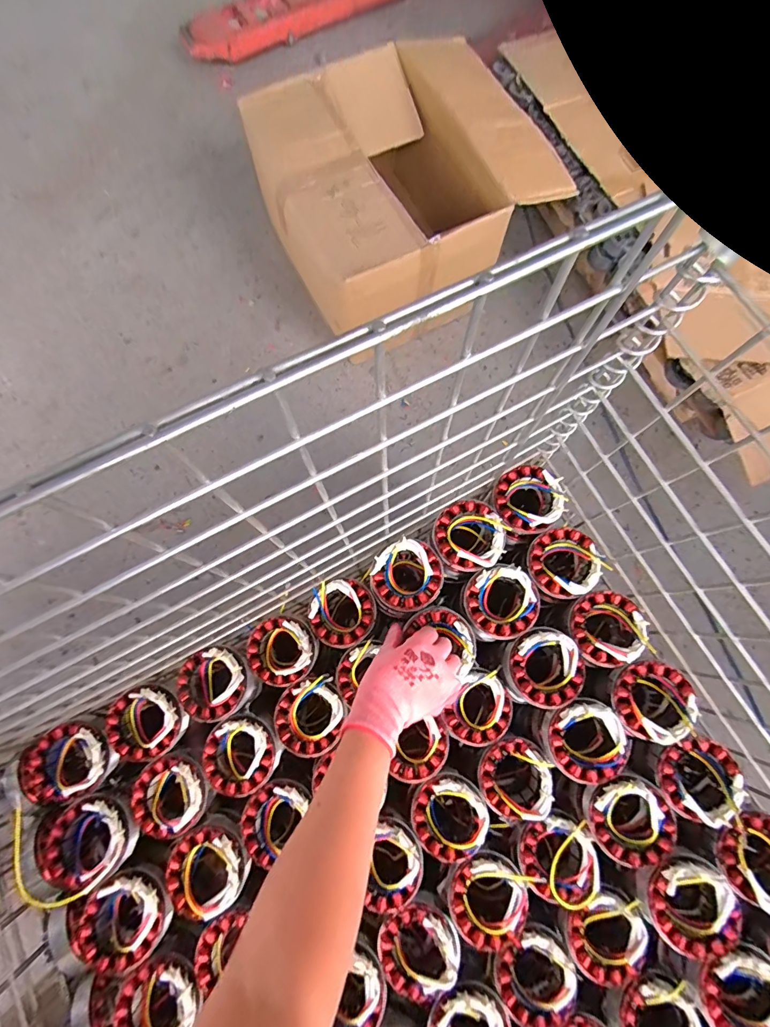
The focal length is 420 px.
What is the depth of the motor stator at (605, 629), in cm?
51.0
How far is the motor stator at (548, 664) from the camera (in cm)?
49.9
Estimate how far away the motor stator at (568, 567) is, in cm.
53.8
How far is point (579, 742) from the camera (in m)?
0.464
